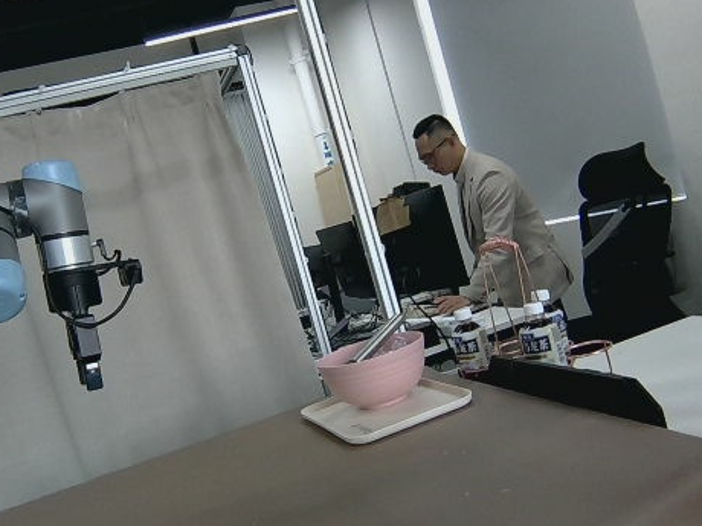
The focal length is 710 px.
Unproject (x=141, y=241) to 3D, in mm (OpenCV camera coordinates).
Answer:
(-586, -60, 1940)

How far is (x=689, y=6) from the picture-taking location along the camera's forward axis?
2926 mm

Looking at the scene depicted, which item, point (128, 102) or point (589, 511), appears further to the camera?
point (128, 102)

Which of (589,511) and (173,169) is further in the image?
(173,169)

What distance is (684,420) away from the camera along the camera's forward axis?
109.9 centimetres

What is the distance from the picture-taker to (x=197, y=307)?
197.0 centimetres

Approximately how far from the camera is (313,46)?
4.837 feet

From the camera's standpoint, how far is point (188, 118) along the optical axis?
2016 mm

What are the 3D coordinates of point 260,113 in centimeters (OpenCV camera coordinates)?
(-27.0, -44.5, 209.5)

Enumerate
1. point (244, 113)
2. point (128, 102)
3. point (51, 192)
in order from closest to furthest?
point (51, 192), point (128, 102), point (244, 113)

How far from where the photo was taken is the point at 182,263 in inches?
77.52

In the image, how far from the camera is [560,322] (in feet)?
3.954

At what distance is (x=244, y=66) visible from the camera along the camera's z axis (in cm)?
206.2

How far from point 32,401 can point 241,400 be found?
1.835ft

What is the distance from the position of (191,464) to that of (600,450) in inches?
27.38

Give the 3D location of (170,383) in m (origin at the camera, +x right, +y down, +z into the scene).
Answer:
(-0.503, 0.336, 1.927)

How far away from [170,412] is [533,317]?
1.139 metres

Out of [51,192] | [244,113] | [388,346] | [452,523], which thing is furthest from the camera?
[244,113]

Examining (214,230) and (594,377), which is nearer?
(594,377)

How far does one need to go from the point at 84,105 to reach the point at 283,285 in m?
0.757

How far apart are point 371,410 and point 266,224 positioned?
3.145 ft

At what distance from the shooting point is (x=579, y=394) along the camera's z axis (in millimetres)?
967

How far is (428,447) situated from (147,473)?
544 mm
